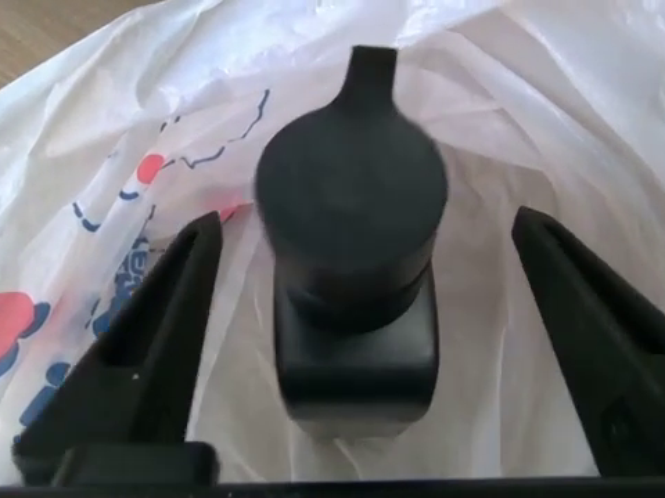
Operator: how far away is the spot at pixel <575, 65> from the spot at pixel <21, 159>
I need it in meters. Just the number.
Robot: 0.173
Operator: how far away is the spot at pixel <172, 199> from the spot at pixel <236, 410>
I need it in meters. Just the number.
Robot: 0.090
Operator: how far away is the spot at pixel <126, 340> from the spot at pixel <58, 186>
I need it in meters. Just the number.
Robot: 0.089
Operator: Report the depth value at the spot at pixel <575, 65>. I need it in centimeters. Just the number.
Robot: 14.3
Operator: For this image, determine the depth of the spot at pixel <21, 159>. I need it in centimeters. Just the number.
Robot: 13.3
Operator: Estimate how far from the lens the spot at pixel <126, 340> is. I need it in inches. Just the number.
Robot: 3.4
